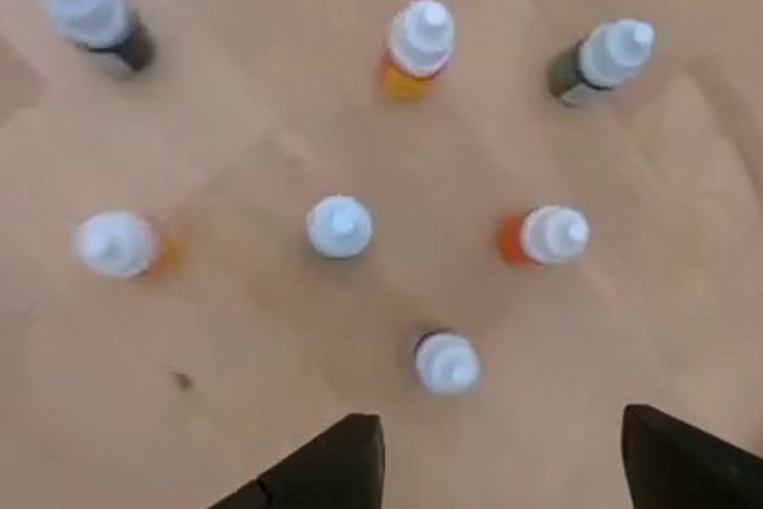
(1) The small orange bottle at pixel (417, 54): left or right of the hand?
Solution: left
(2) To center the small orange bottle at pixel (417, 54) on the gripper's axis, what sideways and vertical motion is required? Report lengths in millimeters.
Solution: Go 19 millimeters left and 68 millimeters up.
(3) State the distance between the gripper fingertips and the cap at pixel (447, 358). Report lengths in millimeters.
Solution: Approximately 69 millimeters.
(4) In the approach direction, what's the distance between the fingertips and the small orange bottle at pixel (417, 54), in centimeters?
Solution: About 8.6 centimeters, forward only.
